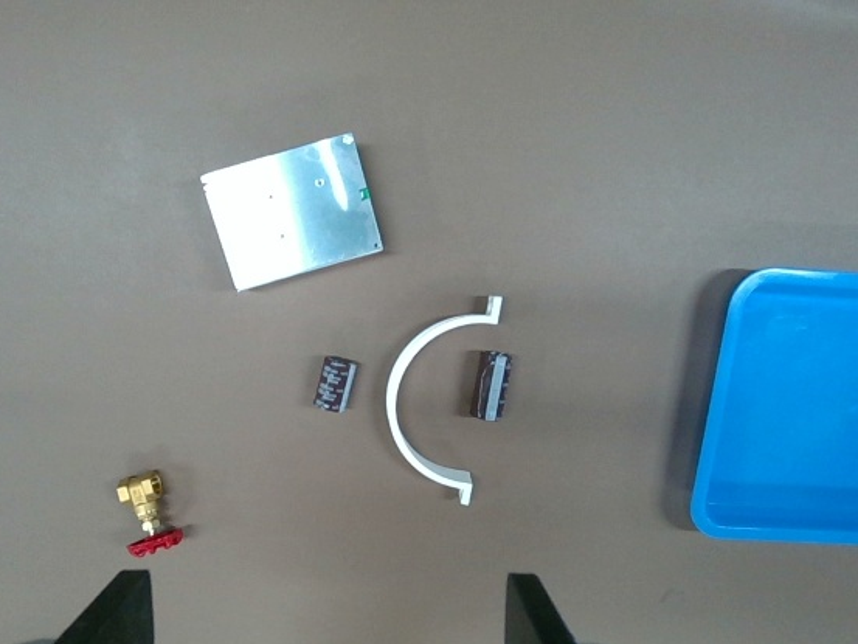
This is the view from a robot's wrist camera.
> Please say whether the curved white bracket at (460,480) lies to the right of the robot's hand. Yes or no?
yes
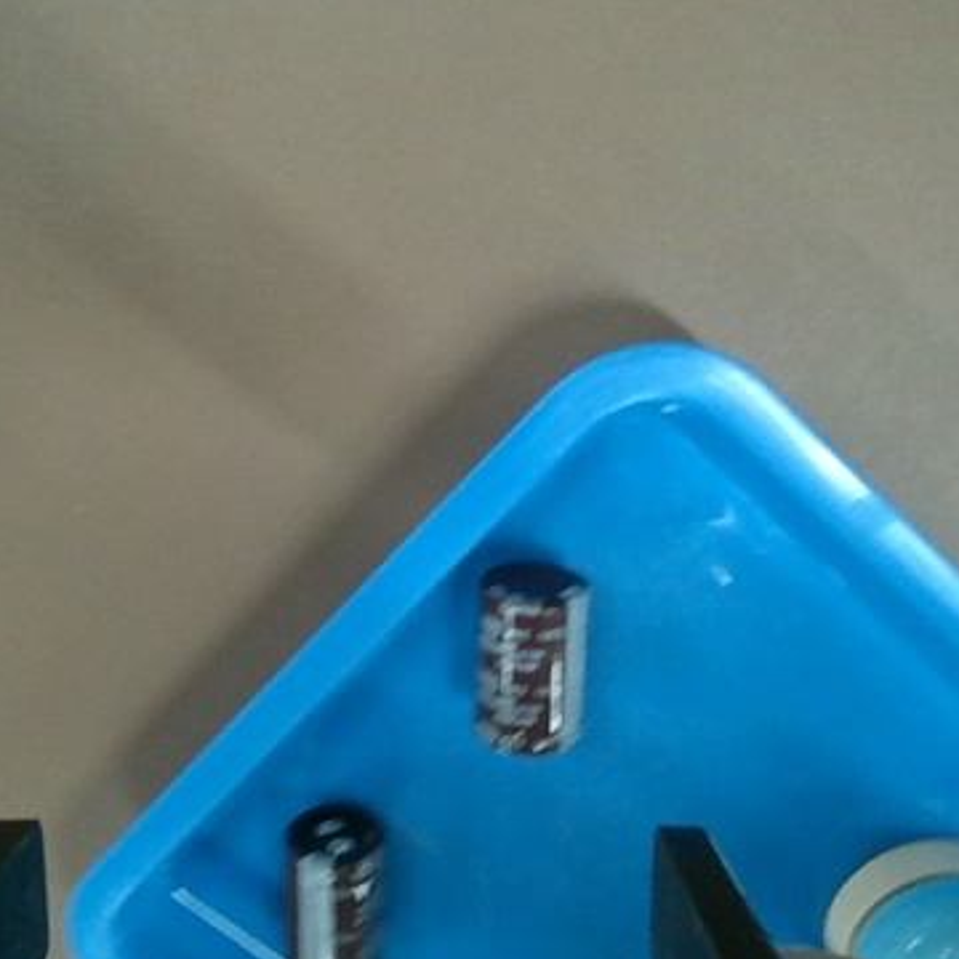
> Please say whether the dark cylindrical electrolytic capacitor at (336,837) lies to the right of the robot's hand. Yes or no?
no
